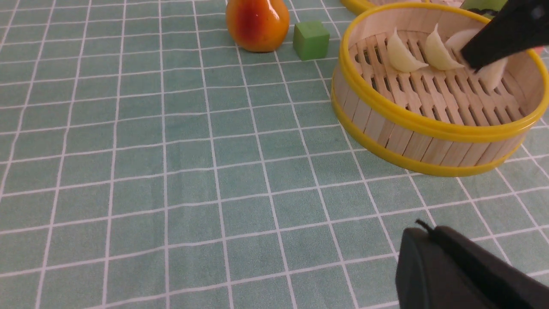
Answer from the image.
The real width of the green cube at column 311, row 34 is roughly 0.047 m.
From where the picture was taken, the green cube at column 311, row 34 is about 0.481 m away.
